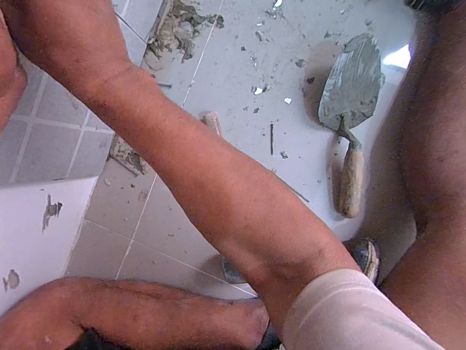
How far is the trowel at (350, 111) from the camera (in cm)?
38.9
